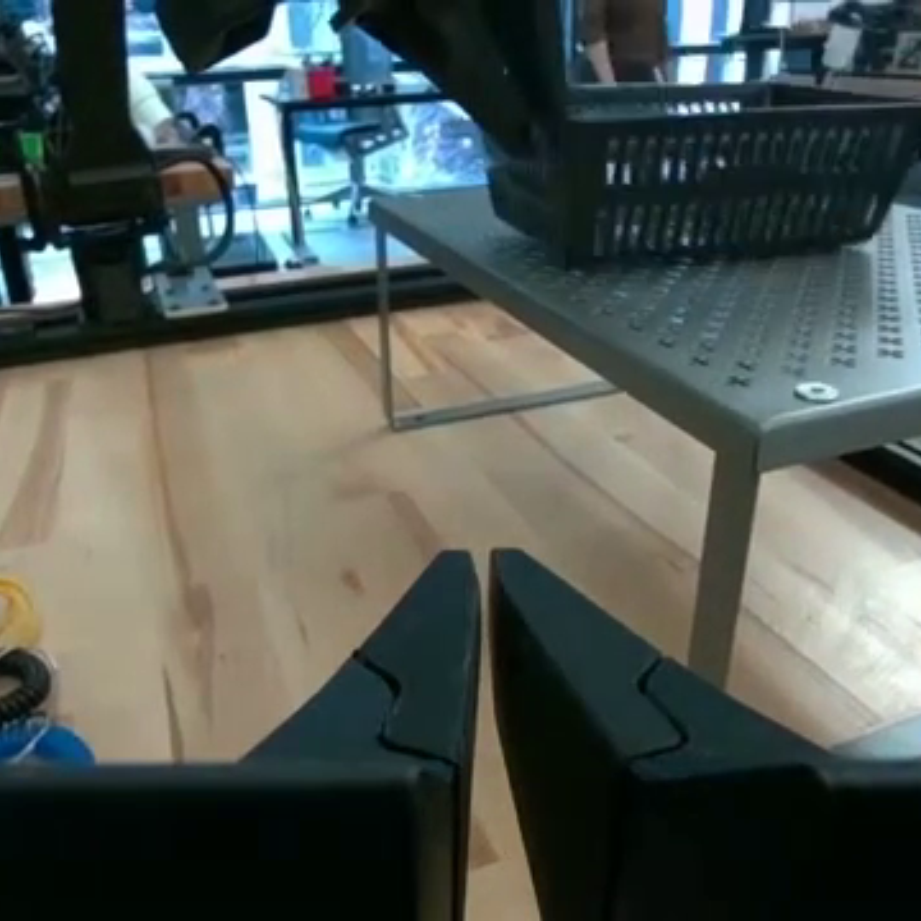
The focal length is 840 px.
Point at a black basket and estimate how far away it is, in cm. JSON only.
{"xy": [738, 170], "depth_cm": 29.1}
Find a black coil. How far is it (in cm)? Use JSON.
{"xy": [16, 663], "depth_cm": 31.8}
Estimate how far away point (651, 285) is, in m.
0.283
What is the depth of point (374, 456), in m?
0.475
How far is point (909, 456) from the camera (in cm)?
41.5
